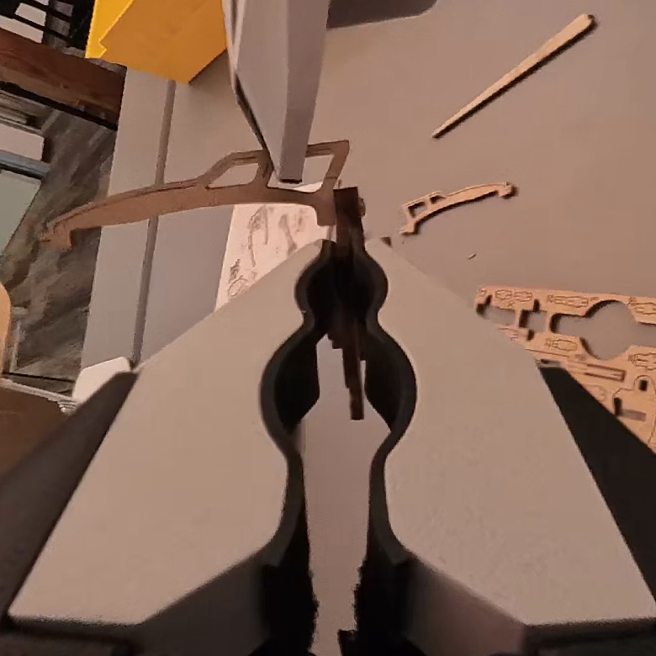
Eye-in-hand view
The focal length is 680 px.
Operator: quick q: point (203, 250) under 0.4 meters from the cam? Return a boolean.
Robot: false
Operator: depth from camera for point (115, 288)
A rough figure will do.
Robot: ~0.76 meters
